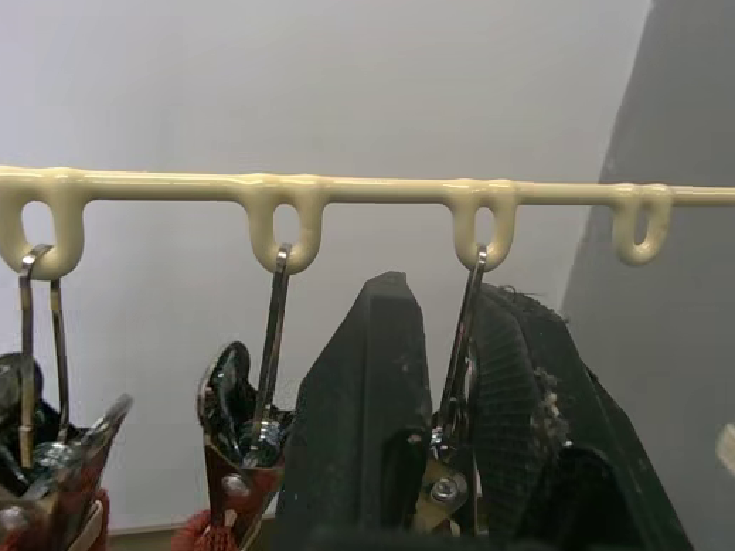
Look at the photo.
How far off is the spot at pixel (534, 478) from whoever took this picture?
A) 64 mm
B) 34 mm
A
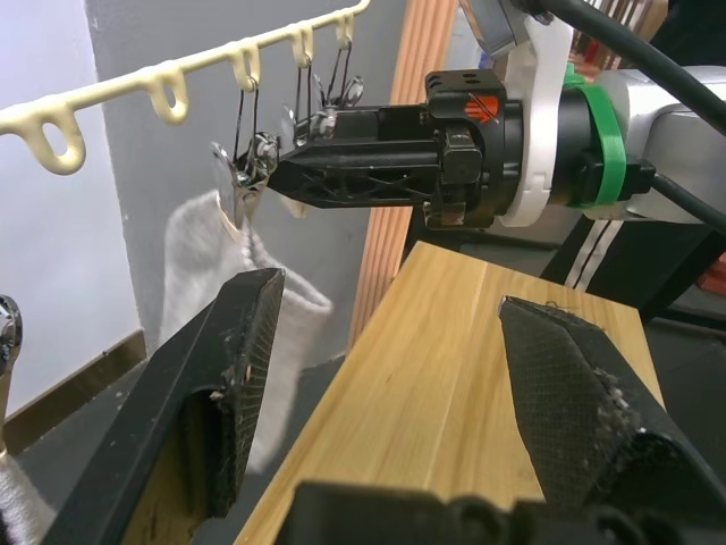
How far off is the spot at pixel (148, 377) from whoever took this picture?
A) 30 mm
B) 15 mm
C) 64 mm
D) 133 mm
C
